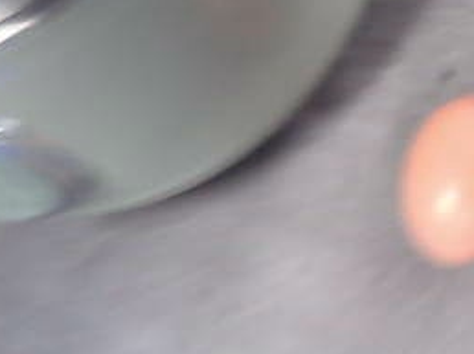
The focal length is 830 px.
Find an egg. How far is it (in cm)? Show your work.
Pixel: (465, 189)
Edges: (465, 96), (465, 263)
Size in pixels = 263 - 96 = 167 px
Actual size ~ 5.8 cm
Distance = focal length * actual size / size in pixels = 830 * 5.8 / 167 = 28.8 cm
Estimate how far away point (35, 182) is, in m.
0.275
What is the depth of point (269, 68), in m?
0.283
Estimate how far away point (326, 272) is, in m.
0.321
